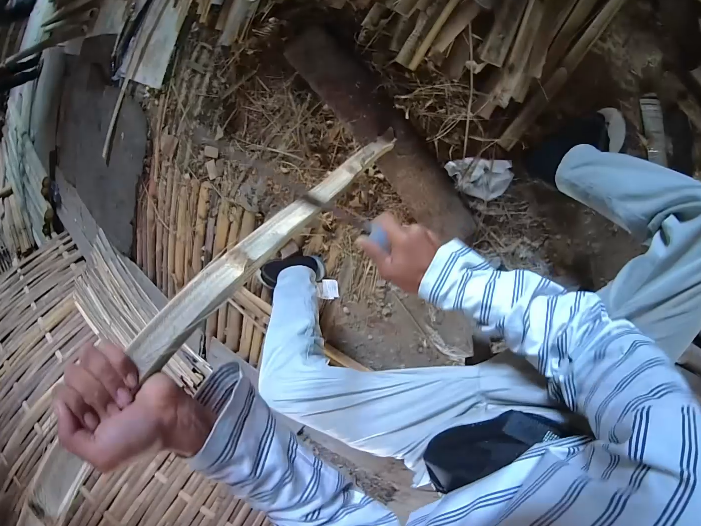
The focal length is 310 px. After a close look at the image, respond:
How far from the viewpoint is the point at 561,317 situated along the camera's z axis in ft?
0.931

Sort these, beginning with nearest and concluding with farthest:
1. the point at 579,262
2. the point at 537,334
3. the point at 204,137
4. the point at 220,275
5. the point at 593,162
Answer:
1. the point at 220,275
2. the point at 537,334
3. the point at 593,162
4. the point at 579,262
5. the point at 204,137

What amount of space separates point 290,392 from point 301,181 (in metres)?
0.554

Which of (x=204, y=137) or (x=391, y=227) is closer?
(x=391, y=227)

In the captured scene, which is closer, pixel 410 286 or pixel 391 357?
pixel 410 286

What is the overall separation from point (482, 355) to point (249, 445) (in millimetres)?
459

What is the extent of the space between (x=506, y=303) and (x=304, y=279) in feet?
1.912

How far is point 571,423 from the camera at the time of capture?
0.262m

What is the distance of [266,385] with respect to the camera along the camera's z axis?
55.4 cm

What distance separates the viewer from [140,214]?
3.892 feet

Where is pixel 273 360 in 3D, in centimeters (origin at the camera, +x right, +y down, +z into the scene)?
(-16.1, 19.7, 59.6)

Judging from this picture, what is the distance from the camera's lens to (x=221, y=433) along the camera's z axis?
20.6 centimetres

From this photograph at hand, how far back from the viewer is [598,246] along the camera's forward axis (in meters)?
0.569

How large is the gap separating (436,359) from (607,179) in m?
0.719

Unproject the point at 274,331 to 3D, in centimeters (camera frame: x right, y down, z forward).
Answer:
(-17.5, 15.4, 67.7)

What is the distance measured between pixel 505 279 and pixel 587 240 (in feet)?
1.392

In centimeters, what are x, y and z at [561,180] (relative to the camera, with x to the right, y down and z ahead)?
(36.4, -15.0, 43.3)

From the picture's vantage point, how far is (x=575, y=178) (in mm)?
390

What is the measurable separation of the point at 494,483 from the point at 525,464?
34 millimetres

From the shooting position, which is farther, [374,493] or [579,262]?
[374,493]

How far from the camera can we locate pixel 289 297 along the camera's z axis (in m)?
0.766

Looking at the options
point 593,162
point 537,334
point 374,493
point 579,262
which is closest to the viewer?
point 537,334

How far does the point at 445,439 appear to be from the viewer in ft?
1.194
